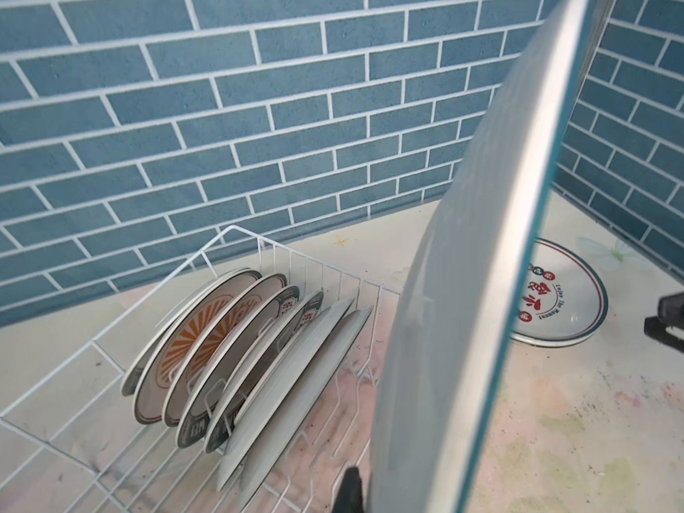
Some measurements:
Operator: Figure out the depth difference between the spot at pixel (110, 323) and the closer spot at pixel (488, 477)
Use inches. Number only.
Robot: 7.6
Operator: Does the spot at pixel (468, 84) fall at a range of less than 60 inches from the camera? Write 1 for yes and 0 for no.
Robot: 1
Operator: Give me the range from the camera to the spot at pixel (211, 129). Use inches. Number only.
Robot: 19.8
